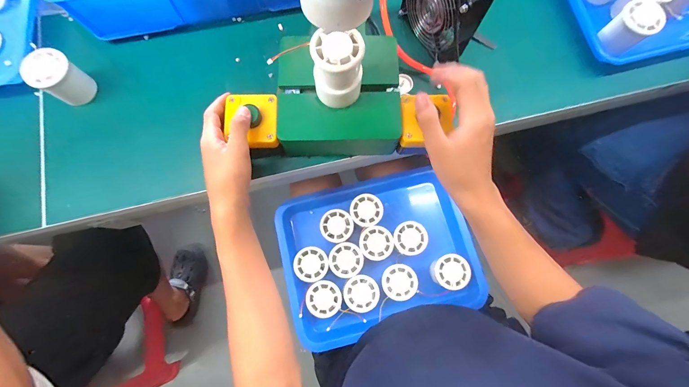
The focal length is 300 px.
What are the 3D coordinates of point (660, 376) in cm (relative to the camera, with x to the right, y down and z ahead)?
(22.9, 13.3, 21.4)

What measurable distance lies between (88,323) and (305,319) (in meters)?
0.542

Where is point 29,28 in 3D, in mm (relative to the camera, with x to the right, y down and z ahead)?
(-488, -256, 459)

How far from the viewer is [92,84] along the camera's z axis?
1.434 feet

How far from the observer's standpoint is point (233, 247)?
0.346 m

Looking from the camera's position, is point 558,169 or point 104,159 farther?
point 558,169

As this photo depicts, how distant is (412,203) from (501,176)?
0.523 metres

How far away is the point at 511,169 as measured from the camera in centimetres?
89.3

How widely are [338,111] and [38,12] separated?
508 millimetres

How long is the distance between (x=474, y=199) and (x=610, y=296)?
0.632 ft

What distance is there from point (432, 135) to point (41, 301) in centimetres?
79.4

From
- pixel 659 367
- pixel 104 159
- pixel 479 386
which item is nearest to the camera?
pixel 659 367

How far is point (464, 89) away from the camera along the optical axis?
1.027 feet

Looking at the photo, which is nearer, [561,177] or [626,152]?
[626,152]

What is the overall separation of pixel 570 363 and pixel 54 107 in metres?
0.706

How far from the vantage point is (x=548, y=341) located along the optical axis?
0.305 metres

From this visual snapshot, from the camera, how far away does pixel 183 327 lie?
1044 millimetres

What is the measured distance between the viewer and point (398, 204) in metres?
0.565

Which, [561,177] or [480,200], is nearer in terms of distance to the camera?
[480,200]

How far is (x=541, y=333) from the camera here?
12.68 inches

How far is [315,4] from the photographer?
23.7cm

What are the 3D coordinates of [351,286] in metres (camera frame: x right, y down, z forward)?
(0.011, 0.154, 0.490)

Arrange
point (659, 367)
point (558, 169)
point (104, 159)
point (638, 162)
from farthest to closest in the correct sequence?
point (558, 169)
point (638, 162)
point (104, 159)
point (659, 367)
